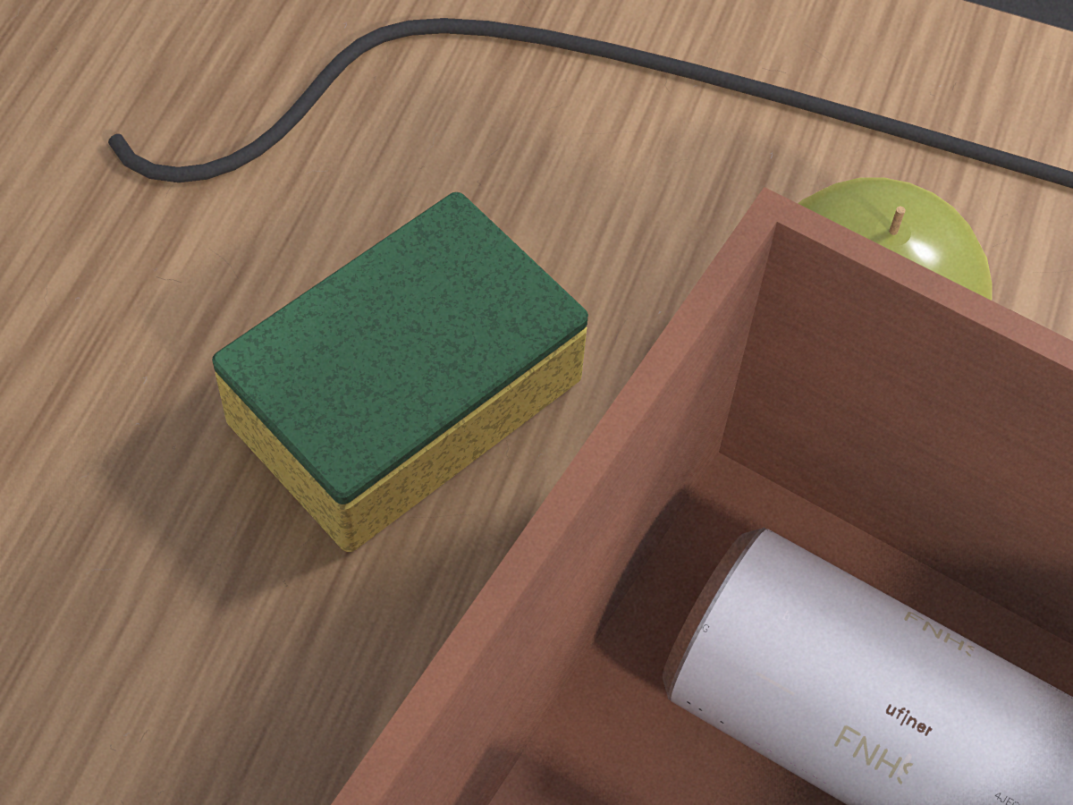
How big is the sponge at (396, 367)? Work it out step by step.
True span ≈ 9.9 cm
Opposite edges: (267, 465), (535, 263)
Span in pixels = sqrt((535 - 267)^2 + (465 - 263)^2) = 336 px
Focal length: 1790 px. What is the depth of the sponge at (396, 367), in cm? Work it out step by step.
Depth = focal length * true span / span in pixels = 1790 * 9.9 / 336 = 52.7 cm
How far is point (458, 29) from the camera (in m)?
0.618
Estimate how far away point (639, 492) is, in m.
0.452
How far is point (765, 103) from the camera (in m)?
0.611
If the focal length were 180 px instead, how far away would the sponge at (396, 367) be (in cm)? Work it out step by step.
Depth = focal length * true span / span in pixels = 180 * 9.9 / 336 = 5.3 cm
